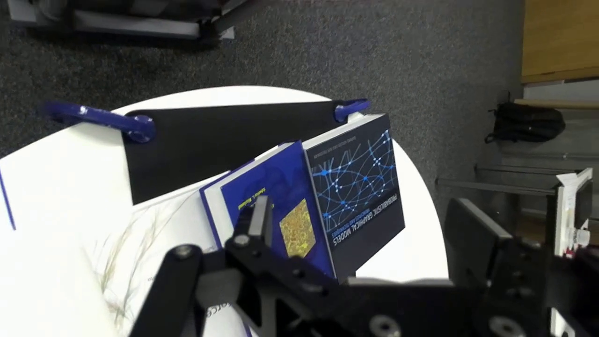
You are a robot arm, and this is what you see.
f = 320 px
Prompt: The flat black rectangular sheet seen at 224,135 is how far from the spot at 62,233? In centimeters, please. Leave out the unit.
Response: 20.7

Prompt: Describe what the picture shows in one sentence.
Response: A black gripper is above a white round table holding two books and a flat black rectangular item with blue handles, with a dark carpeted floor around it.

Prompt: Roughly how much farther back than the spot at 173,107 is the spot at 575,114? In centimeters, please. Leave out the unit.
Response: 238.4

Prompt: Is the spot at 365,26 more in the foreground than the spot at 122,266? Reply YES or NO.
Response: NO.

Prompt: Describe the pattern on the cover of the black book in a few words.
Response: Blue network of lines and dots

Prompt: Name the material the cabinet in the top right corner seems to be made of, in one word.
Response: Wood

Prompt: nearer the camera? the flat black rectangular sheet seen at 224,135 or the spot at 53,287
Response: spot at 53,287

